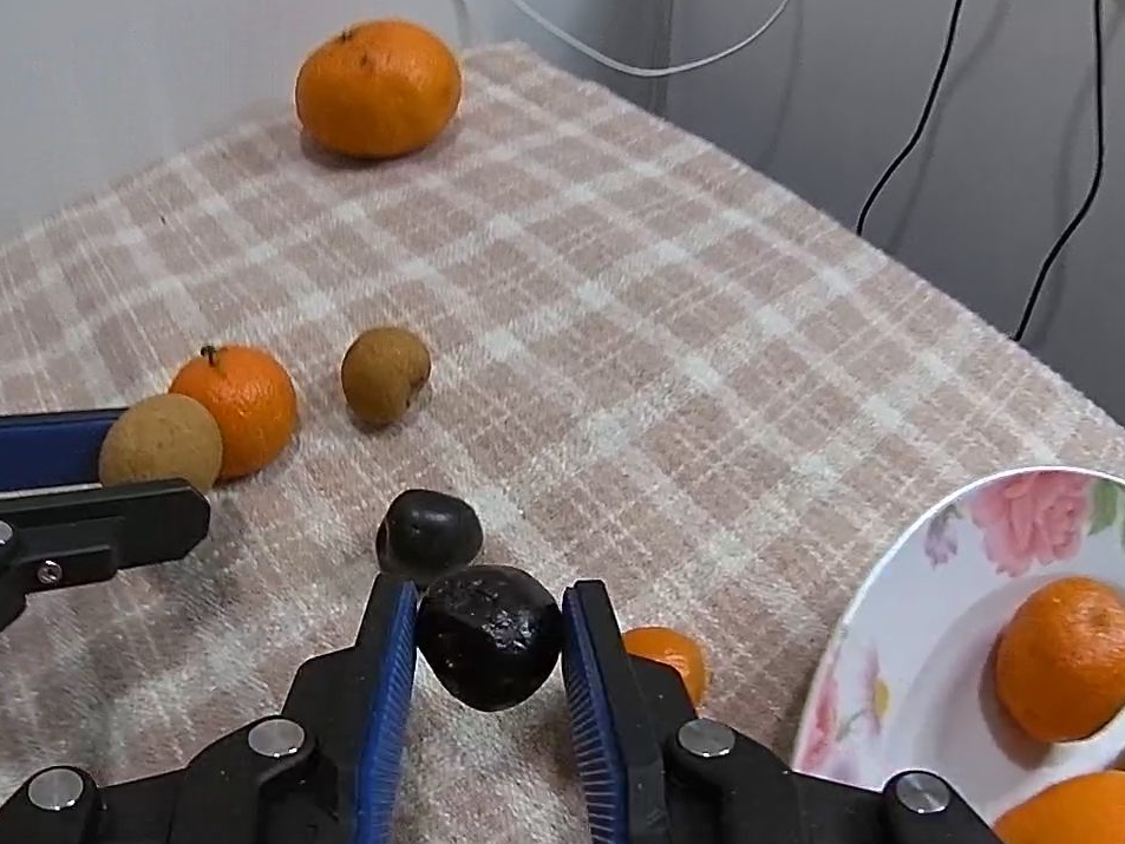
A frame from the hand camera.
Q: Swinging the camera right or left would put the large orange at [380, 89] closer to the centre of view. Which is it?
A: left
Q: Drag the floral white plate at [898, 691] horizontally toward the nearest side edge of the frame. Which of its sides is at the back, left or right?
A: left
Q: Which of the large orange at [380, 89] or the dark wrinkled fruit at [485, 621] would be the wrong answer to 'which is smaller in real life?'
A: the large orange
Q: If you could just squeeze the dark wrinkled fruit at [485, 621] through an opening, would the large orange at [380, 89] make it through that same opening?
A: no
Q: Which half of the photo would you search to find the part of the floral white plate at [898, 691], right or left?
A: right
